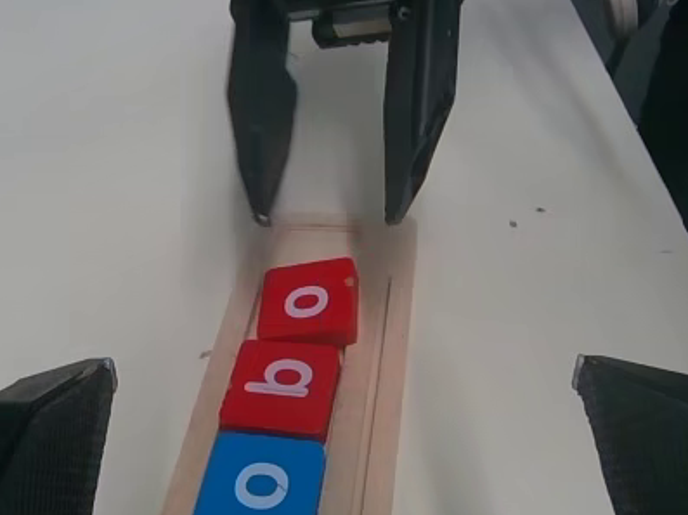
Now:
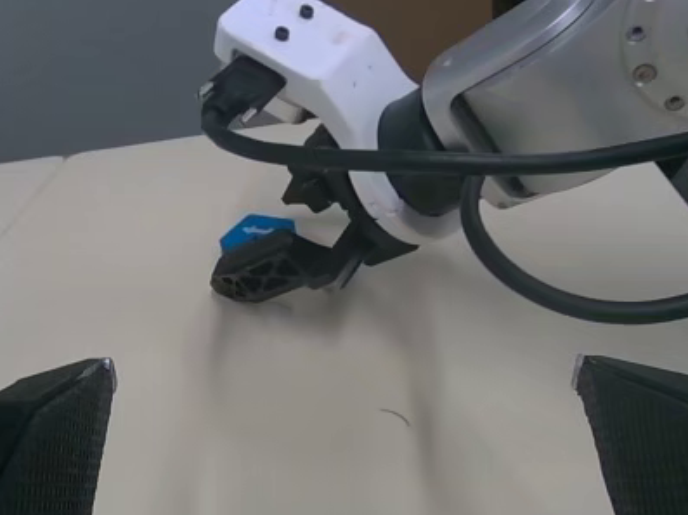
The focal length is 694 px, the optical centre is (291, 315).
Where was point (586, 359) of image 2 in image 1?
on the gripper
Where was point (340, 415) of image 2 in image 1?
hidden
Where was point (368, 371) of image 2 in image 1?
hidden
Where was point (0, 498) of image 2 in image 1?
on the gripper
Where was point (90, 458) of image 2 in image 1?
on the gripper
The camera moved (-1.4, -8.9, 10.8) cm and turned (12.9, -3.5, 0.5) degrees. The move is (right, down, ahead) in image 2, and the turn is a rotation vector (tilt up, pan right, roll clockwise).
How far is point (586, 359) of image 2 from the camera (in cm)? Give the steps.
Same point in image 1: it moves with the camera, so can't triangulate
Depth by eye ≈ 10.3 cm
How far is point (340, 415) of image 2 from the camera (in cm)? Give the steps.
Same point in image 1: hidden, so can't triangulate
Depth by eye ≈ 28.7 cm
